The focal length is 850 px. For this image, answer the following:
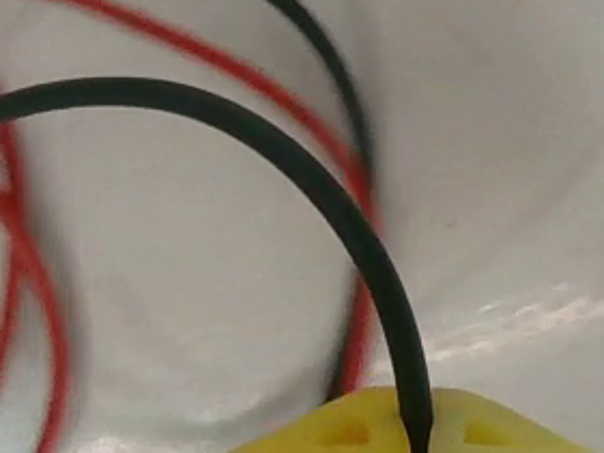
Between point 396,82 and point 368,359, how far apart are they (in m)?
0.049

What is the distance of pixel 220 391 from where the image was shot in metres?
0.156

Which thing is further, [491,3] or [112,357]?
[112,357]

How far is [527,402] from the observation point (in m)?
0.148

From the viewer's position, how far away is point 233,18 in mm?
133

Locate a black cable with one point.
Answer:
(261,127)

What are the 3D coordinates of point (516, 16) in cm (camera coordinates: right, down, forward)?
(3.3, -3.3, 12.6)

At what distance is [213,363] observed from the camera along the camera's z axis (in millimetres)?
154

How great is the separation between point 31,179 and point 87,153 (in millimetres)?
11

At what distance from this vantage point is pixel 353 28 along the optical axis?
131 millimetres

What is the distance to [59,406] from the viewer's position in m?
0.160

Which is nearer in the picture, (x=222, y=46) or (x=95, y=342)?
(x=222, y=46)

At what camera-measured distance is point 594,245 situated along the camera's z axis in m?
0.137

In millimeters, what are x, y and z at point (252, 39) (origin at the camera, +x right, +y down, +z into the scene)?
(-8, -30, 134)

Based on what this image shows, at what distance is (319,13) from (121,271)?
0.056 meters

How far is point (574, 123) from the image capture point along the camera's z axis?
131mm

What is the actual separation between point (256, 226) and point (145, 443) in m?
0.047
